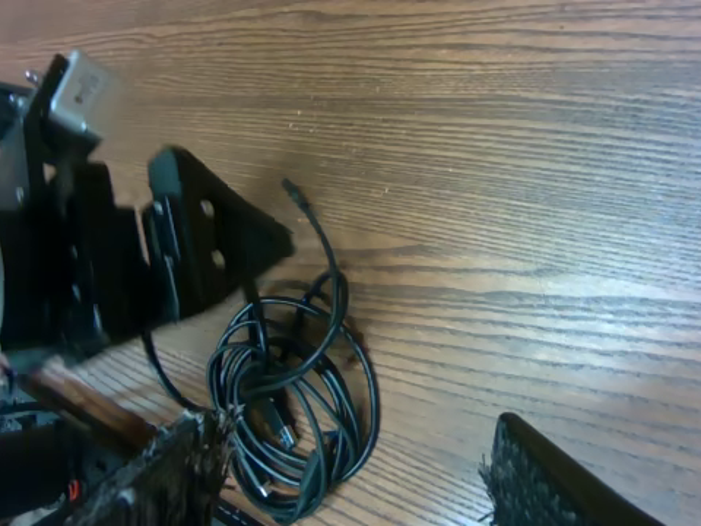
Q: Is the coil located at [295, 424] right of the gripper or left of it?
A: Left
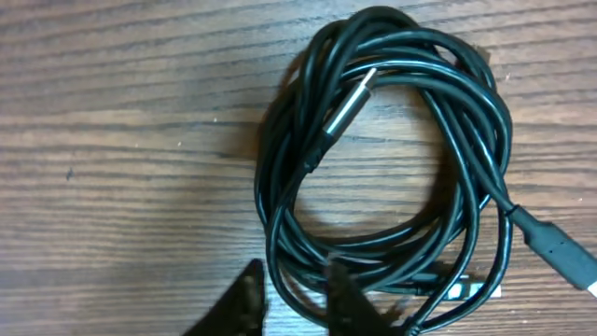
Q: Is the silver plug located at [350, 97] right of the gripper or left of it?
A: Right
